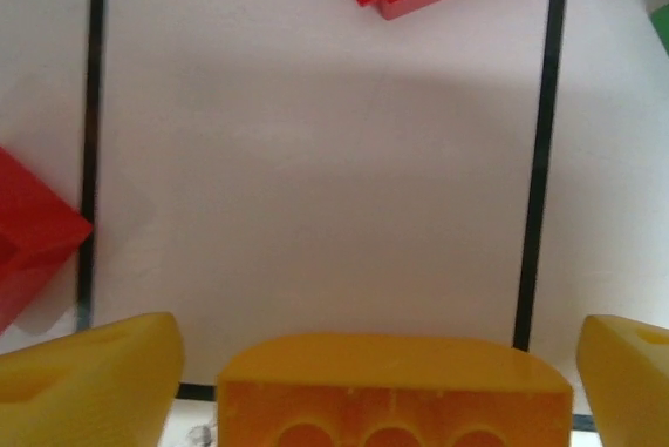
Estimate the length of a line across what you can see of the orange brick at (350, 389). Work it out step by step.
Actual span ~ 6.4 cm
Edges: (217, 389), (571, 389)
Span in pixels = 571 - 217 = 354 px
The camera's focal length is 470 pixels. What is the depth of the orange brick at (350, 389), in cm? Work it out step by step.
Depth = focal length * actual span / span in pixels = 470 * 6.4 / 354 = 8.5 cm
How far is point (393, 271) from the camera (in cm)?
10.4
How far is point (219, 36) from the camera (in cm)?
10.1
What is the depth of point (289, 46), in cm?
10.1
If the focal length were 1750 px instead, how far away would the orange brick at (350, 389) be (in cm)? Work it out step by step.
Depth = focal length * actual span / span in pixels = 1750 * 6.4 / 354 = 31.6 cm
